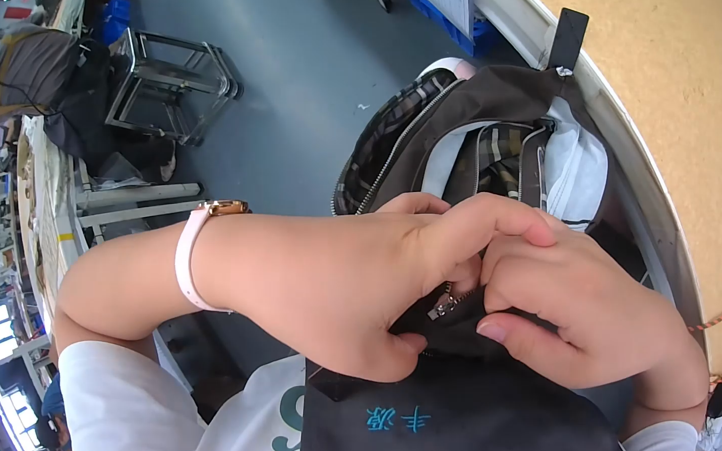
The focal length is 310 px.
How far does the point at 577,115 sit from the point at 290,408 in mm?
317

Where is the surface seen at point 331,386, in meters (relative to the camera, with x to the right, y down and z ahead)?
(-0.020, 0.096, 0.169)

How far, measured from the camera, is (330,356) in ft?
0.366

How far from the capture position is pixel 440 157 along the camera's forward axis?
0.757ft

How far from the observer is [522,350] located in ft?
0.407

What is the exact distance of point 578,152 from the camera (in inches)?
8.87

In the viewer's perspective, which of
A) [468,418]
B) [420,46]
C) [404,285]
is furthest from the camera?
[420,46]

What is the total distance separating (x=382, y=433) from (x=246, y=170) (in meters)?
1.217

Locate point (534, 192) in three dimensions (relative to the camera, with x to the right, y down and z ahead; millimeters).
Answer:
(120, -24, 191)

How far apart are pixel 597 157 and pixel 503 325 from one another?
0.610ft

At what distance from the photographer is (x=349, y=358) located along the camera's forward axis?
112 millimetres

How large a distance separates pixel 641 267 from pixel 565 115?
30.7cm

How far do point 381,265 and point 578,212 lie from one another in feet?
0.587

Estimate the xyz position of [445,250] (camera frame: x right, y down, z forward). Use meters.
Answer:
(0.032, 0.010, 0.115)

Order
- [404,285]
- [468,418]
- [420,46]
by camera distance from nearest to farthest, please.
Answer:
[404,285]
[468,418]
[420,46]

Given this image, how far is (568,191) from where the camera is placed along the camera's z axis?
8.34 inches

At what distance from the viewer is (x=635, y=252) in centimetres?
33.1

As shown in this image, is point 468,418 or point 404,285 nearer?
point 404,285

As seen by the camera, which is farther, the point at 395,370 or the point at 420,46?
the point at 420,46

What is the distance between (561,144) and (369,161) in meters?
0.180

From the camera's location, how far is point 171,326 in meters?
1.565

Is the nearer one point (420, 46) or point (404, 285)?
point (404, 285)

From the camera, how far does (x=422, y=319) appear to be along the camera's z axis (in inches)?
5.86
